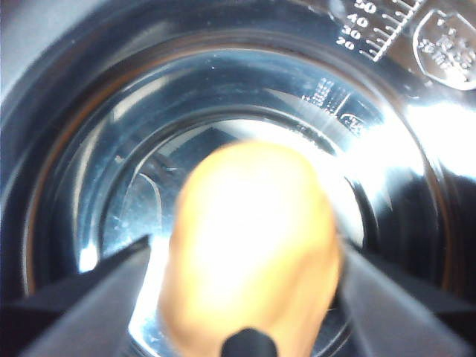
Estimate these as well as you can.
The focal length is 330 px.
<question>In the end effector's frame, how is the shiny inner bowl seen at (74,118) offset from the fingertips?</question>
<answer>7.1 cm left, 4.4 cm up, 2.6 cm forward</answer>
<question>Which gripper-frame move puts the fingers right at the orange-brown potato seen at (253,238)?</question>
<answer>0.3 cm right, 2.2 cm up, 3.2 cm back</answer>
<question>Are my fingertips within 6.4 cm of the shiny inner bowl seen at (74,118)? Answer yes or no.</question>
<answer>no</answer>
